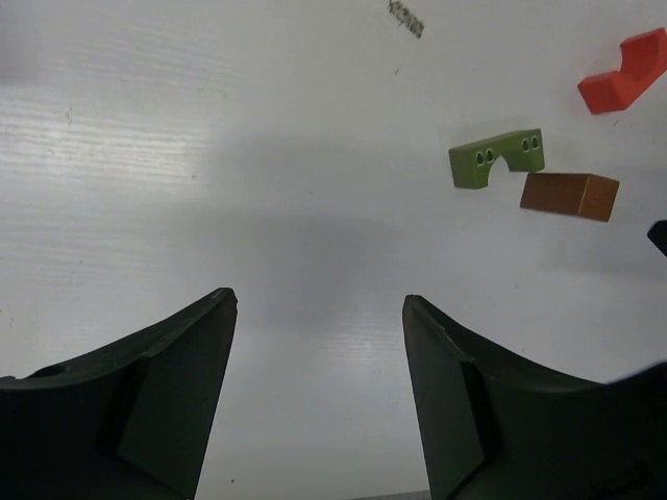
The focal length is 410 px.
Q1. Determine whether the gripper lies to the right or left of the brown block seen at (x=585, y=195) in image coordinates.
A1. left

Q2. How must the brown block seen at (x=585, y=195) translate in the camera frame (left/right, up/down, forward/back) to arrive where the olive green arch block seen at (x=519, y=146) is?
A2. left: 3.9 cm, then up: 3.7 cm, then forward: 1.3 cm

